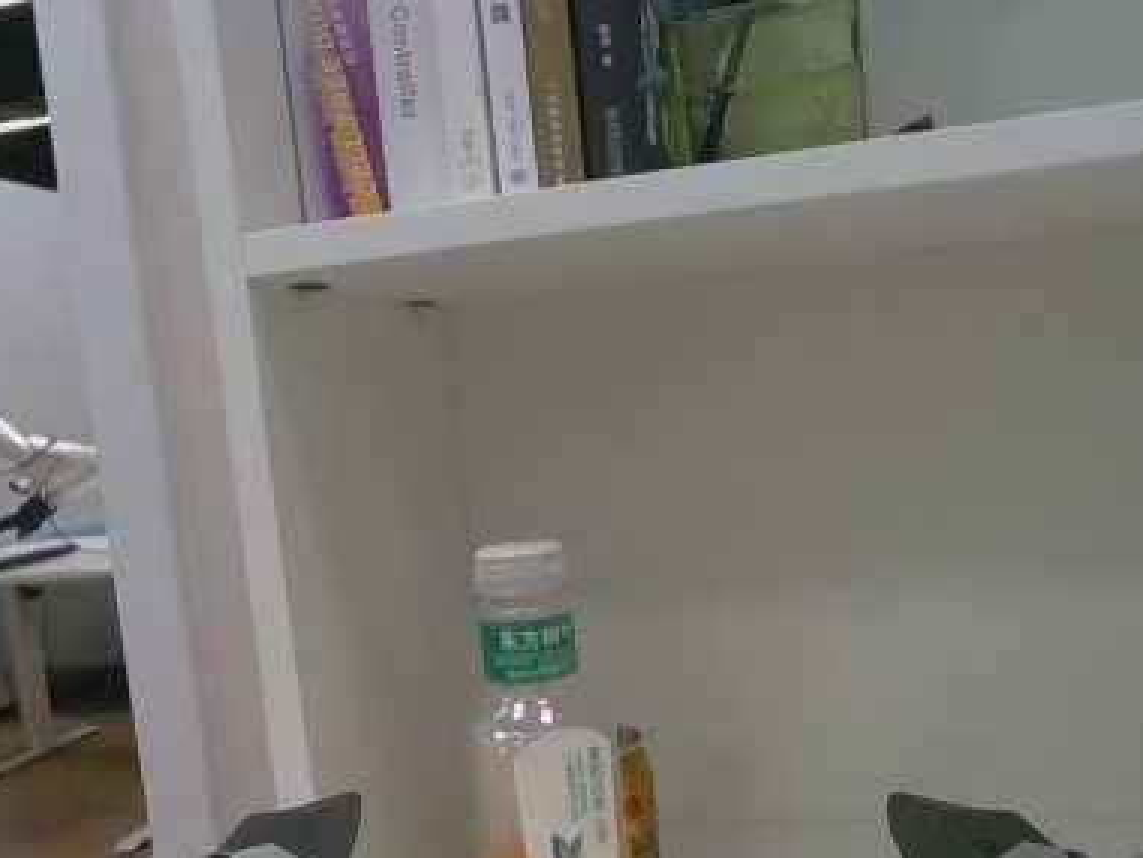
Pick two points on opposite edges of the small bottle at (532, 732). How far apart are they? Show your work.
Physical size ≈ 5.9 cm
Endpoints: (469, 739), (604, 726)
Size in the image = sqrt((604 - 469)^2 + (739 - 726)^2) = 136 px
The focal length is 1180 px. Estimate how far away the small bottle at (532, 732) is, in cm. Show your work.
Distance from the camera = focal length * physical size / size in the image = 1180 * 5.9 / 136 = 51.2 cm
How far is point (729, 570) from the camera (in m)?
0.699
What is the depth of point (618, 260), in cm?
56.8
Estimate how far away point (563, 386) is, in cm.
70.8
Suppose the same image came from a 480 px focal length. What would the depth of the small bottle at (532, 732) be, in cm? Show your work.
Distance from the camera = focal length * physical size / size in the image = 480 * 5.9 / 136 = 20.8 cm
